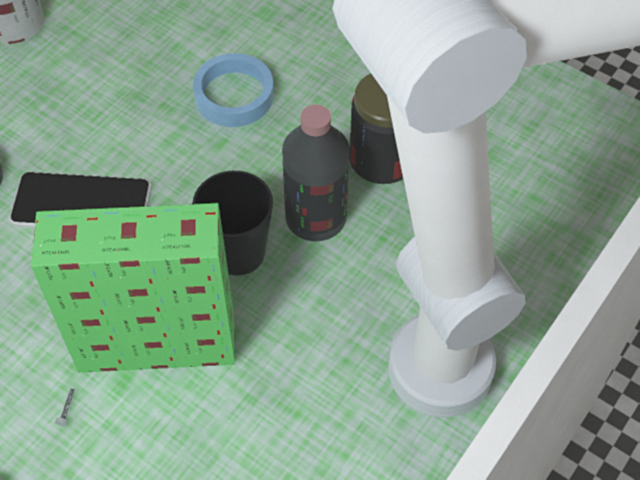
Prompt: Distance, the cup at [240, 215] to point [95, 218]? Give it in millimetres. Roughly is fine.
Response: approx. 249mm

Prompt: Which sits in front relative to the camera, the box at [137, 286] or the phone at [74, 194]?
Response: the box

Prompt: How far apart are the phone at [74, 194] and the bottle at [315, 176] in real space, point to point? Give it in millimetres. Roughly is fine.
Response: approx. 302mm

